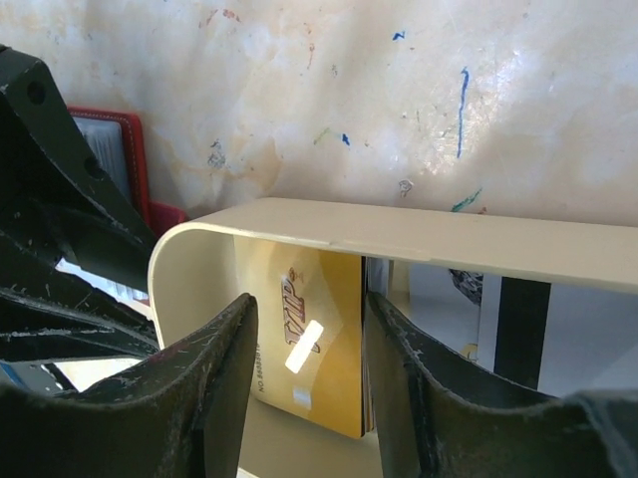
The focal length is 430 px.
From the lens, the spot at (169, 49) is about 17.4 centimeters away.
The segment joining the spot at (28, 258) and the spot at (523, 428) has a length of 15.2 centimeters.
From the viewpoint of this photo, the spot at (28, 258) is 14.0 centimeters away.
